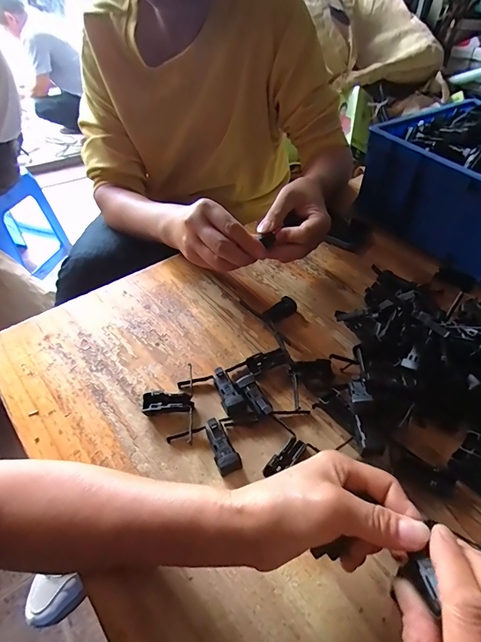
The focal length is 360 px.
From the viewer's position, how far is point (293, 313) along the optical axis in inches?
17.40

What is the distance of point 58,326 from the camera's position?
0.413 m

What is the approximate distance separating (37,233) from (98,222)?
1.033m

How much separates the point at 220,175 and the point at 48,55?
7.387ft

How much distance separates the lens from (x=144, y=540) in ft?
0.779

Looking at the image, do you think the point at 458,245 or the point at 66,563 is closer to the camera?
the point at 66,563

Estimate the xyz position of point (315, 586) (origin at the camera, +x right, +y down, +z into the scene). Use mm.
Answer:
(55, 194, 266)

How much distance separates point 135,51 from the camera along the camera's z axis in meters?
0.556

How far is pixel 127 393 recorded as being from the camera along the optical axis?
364 mm

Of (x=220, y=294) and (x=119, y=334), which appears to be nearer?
(x=119, y=334)

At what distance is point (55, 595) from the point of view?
55.4cm

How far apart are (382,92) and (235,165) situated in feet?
3.287

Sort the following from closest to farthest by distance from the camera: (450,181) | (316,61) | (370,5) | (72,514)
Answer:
(72,514), (450,181), (316,61), (370,5)

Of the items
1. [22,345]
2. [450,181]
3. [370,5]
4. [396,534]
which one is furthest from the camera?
[370,5]

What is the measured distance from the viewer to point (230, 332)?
42.3 centimetres

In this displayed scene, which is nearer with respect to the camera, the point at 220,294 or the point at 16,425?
the point at 16,425

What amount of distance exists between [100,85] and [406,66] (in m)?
1.237

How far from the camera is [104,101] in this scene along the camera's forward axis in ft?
2.013

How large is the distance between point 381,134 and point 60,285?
0.513 meters

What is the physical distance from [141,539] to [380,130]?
55.8 centimetres

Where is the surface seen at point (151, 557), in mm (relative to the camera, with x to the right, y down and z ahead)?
(-59, 157, 243)

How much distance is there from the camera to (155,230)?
0.510m

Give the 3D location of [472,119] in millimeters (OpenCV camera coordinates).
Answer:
(319, -277, 501)
